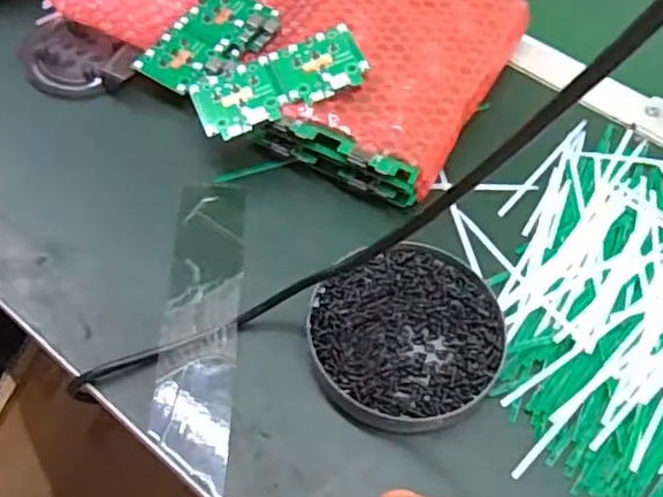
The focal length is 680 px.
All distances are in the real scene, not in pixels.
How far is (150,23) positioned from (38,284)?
0.229 meters

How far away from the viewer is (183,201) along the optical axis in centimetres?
45.9

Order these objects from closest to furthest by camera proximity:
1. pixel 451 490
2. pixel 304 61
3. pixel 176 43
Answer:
pixel 451 490 → pixel 304 61 → pixel 176 43

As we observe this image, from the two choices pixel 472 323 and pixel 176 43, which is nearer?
pixel 472 323

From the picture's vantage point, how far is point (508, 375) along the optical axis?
1.318 ft

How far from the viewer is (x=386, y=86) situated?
469 millimetres

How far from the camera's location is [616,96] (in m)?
0.536

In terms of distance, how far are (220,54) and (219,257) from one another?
178mm

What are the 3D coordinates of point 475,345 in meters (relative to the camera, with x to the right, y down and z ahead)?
(0.082, 0.056, 0.392)

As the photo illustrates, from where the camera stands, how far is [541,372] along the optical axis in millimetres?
399

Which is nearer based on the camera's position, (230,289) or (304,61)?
(230,289)

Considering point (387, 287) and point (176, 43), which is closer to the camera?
point (387, 287)

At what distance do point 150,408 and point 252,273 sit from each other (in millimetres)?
102

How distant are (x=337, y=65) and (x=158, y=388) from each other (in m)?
0.240

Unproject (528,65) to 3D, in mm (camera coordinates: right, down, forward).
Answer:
(159, -148, 554)

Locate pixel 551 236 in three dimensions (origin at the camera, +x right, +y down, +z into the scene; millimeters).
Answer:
(146, -8, 456)

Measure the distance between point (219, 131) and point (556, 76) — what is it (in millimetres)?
277

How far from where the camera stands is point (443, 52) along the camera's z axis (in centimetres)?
49.9

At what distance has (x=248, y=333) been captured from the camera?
403 millimetres

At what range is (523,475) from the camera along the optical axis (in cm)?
37.1

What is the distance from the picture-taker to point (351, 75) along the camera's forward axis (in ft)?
1.504

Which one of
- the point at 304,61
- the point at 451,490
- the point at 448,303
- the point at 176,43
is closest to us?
the point at 451,490

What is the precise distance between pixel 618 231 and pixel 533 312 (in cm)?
9.1
